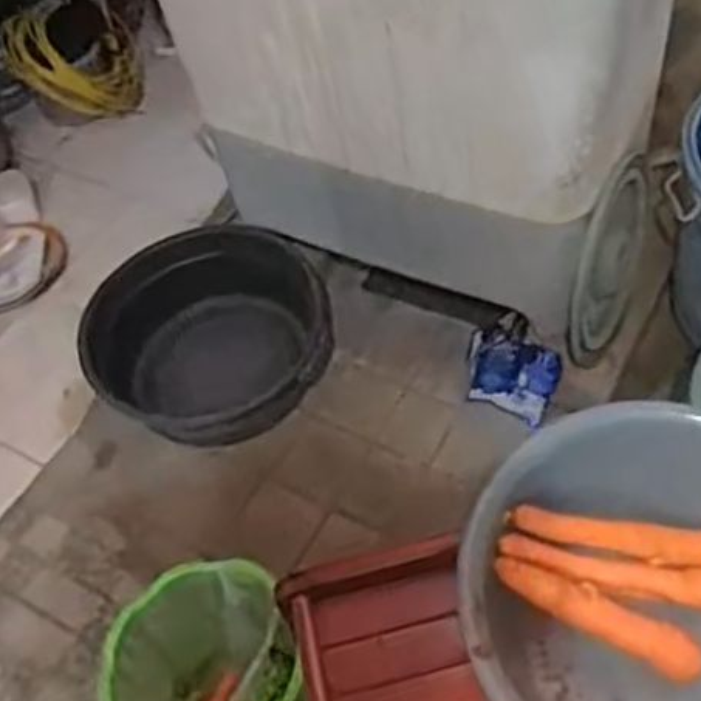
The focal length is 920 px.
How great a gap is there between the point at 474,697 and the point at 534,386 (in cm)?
82.5

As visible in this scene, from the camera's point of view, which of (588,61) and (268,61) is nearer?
(588,61)

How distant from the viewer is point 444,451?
1577 mm

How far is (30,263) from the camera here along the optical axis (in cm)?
180.5

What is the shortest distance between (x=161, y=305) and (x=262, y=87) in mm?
542

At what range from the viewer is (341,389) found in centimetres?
163.9

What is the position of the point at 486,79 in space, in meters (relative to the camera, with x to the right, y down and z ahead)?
(0.171, -0.340, 1.121)

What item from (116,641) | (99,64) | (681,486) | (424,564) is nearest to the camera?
(681,486)

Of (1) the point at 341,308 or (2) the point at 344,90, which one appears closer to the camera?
(2) the point at 344,90

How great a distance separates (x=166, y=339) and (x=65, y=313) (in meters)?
0.232

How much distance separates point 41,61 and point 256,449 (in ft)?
3.196

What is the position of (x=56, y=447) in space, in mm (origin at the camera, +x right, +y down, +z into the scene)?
(-504, 165, 1648)

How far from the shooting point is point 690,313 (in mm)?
1444

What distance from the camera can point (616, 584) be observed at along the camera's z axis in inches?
30.04

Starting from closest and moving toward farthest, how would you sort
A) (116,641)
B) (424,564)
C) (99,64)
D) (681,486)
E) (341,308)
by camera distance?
1. (681,486)
2. (424,564)
3. (116,641)
4. (341,308)
5. (99,64)

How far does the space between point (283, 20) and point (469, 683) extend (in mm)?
815

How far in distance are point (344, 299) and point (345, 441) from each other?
31.9cm

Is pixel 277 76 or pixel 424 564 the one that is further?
pixel 277 76

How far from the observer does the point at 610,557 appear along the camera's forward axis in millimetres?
767

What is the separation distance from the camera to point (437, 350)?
1.685m

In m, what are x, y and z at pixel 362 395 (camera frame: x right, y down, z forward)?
(0.023, 0.078, 1.630)

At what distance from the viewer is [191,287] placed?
1.697 metres

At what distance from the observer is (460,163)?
129.3 centimetres
